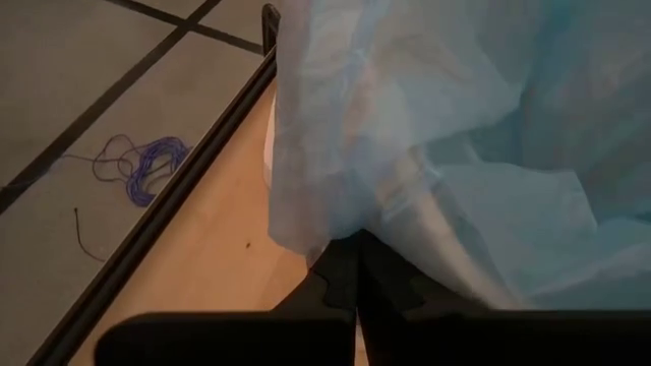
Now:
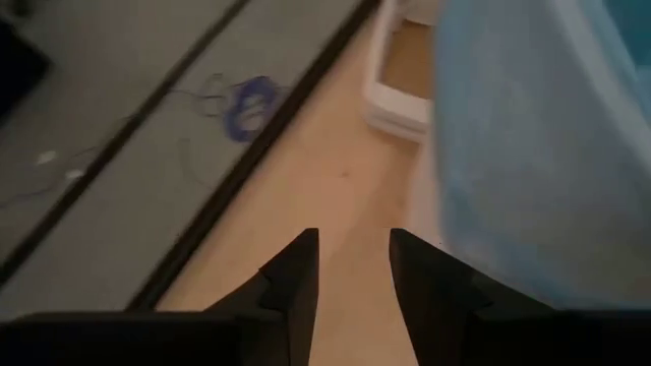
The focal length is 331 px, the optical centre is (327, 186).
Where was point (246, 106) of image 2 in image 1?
[152, 168]
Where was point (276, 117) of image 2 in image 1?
[171, 188]
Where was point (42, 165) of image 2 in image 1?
out of view
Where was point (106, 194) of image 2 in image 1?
out of view
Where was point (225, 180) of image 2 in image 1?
[109, 264]
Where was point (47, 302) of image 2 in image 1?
out of view
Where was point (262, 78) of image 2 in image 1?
[171, 139]
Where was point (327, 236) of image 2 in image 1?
hidden
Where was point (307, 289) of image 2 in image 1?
on the gripper
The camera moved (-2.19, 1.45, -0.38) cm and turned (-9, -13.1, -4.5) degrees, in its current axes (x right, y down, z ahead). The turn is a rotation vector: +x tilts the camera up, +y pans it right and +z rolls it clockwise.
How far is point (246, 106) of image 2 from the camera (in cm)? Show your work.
Same point in image 1: (152, 168)
Lens distortion: small
Corrected for the turn = (152, 168) rotated by (9, 13.1, 4.5) degrees = (241, 109)
Shift in x = 241 − 246 = -5 px, too small to triangulate
Depth ≈ 138.9 cm
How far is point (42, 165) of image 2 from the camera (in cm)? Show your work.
Same point in image 1: out of view, so can't triangulate
Depth ≈ 134.9 cm
